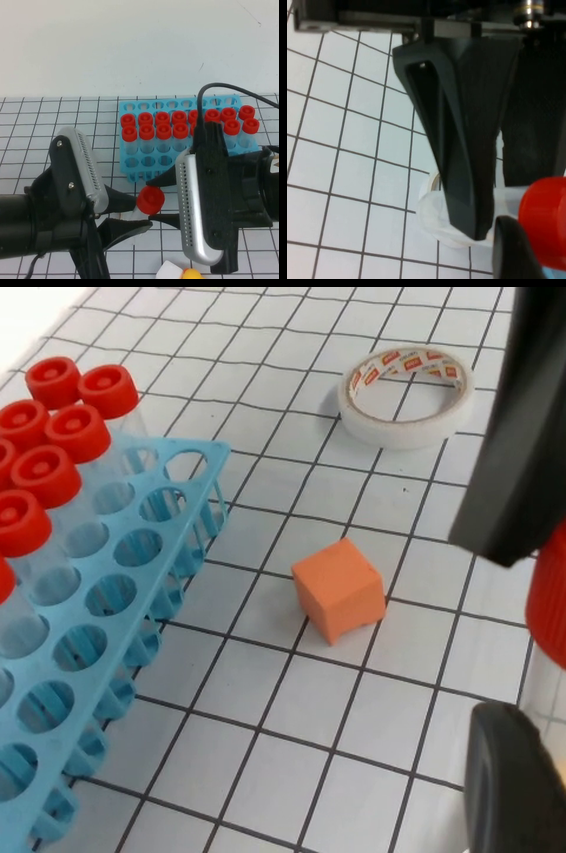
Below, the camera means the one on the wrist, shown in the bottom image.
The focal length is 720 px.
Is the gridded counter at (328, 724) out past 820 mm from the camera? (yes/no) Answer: no
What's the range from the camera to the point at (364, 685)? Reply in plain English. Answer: Depth: 367 mm.
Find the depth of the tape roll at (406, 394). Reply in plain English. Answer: It's roughly 513 mm from the lens.
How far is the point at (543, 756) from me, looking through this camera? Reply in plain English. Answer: Around 92 mm.
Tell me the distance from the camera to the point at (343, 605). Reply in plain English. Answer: 364 mm, roughly.
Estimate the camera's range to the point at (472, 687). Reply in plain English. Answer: Around 355 mm.
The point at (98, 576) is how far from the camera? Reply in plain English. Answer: That's 375 mm.
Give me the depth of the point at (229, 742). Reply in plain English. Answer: Depth: 359 mm.
